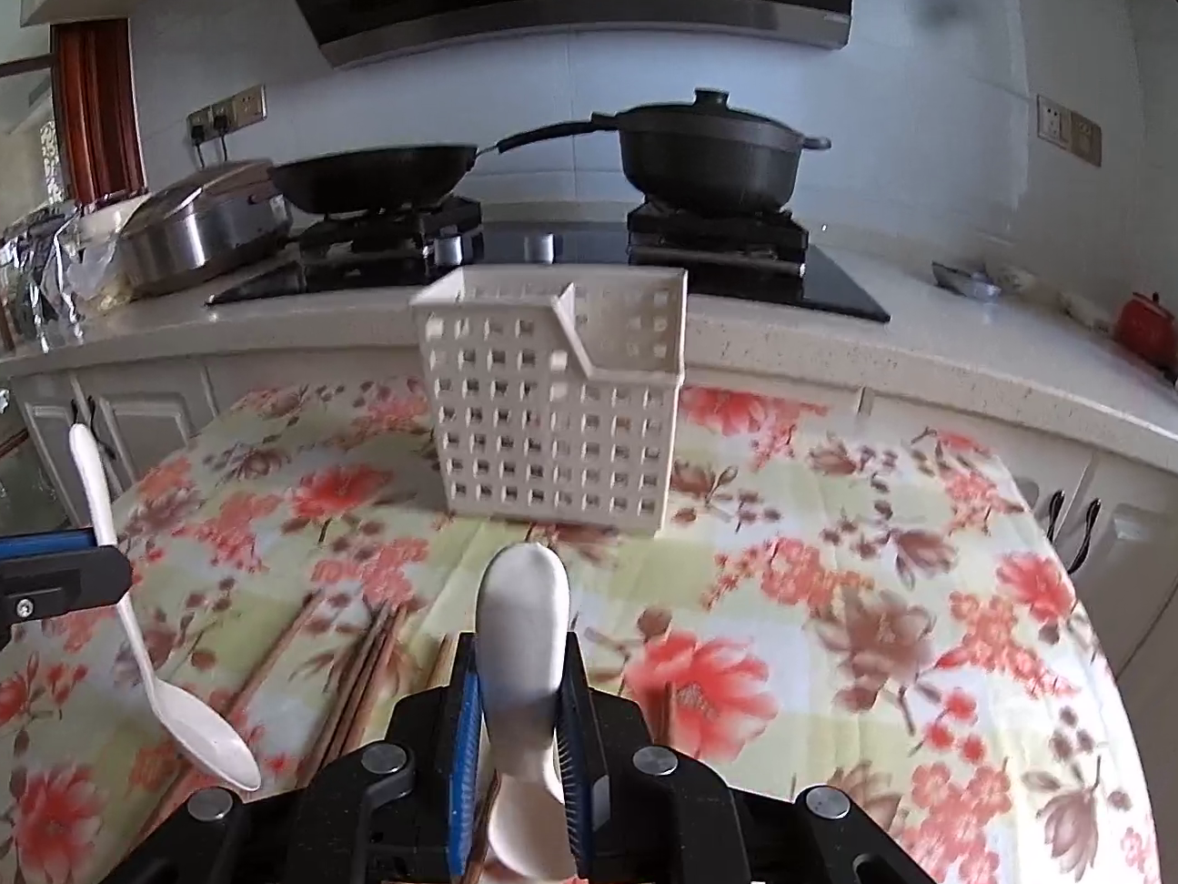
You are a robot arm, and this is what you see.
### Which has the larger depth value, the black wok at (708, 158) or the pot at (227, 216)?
pot

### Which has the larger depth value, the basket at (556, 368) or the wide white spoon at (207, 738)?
basket

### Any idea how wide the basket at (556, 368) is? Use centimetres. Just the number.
14.1

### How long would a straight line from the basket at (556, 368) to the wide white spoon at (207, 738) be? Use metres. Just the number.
0.244

